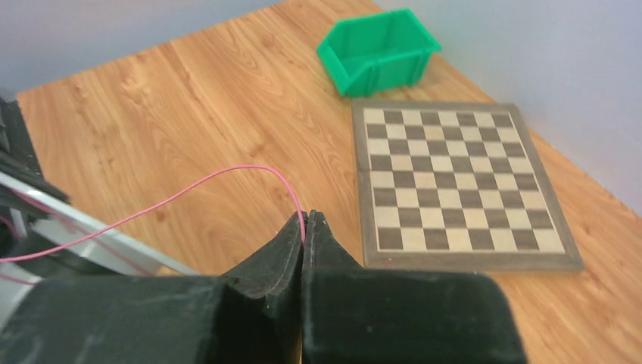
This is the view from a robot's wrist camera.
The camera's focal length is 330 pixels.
Is the spot at pixel column 506, row 227 in excess of 80 cm from the lens?
a: No b: Yes
a
Is the spot at pixel column 18, row 30 in excess of 100 cm from the lens?
a: No b: Yes
a
Is the spot at pixel column 70, row 26 in excess of 41 cm from the lens?
a: Yes b: No
a
Is the spot at pixel column 107, row 273 in excess of 12 cm from the lens?
a: Yes b: No
a
Is the spot at pixel column 387, row 223 in excess of 20 cm from the lens?
a: No b: Yes
b
Is the spot at pixel column 305, row 94 in excess of 28 cm from the lens?
a: Yes b: No
a
Find out if the spot at pixel column 528, row 342 is farther than 83 cm from the camera
a: Yes b: No
b
